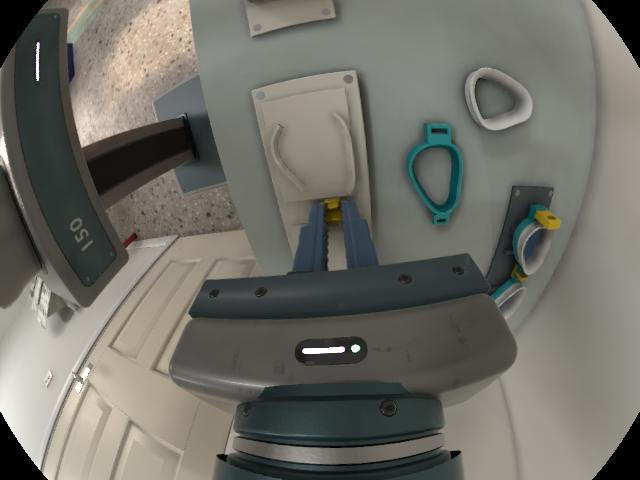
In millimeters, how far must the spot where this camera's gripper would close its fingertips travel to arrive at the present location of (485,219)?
145

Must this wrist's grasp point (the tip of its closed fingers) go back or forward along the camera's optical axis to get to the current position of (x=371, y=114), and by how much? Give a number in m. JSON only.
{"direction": "back", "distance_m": 0.030}

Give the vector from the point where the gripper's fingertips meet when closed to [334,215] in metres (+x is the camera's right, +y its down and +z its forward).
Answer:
(0.000, 0.002, -0.007)

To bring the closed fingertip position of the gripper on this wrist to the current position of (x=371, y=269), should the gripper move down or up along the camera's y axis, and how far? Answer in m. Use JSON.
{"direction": "down", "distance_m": 0.030}

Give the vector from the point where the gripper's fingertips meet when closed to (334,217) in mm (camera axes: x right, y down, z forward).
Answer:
(-1, 3, -9)

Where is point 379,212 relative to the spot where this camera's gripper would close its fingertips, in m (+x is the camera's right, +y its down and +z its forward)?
(0.038, -0.003, 0.012)

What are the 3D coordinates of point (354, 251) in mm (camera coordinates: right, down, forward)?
(17, 6, 105)

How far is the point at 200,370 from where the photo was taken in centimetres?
4.9

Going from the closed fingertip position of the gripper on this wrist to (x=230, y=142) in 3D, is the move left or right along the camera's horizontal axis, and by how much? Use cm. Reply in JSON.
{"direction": "left", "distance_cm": 8.2}

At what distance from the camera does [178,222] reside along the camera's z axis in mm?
1133

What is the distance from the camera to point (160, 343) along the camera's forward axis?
0.54m

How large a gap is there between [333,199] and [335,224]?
2.0 cm

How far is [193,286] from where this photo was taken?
0.77 metres

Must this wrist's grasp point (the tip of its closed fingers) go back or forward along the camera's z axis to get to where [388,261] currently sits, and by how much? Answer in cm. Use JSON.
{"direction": "forward", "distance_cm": 4.0}

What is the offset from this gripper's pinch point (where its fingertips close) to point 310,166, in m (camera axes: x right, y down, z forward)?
(-0.018, -0.033, -0.014)

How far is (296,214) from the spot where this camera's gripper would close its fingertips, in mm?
32

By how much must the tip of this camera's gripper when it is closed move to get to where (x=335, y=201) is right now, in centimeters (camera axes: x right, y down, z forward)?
(0.0, -0.9, -0.5)

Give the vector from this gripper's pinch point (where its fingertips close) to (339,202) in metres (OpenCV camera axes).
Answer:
(0.003, -0.008, -0.004)
